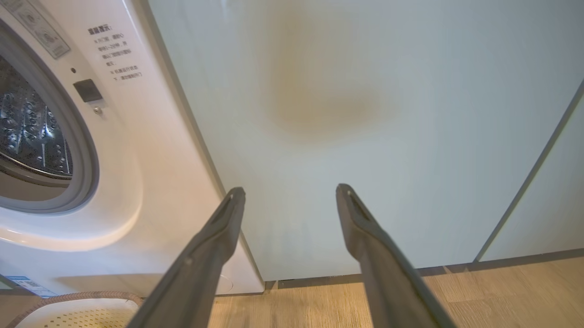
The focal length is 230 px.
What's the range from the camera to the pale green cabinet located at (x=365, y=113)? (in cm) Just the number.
23.2
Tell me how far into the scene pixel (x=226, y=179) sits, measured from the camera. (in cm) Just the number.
28.2
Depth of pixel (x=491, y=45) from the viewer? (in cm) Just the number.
19.3
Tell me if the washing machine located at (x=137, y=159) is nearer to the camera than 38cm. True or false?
true
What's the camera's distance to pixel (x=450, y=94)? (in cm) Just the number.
22.0
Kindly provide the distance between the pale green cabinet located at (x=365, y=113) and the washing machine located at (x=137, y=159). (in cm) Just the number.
26.7
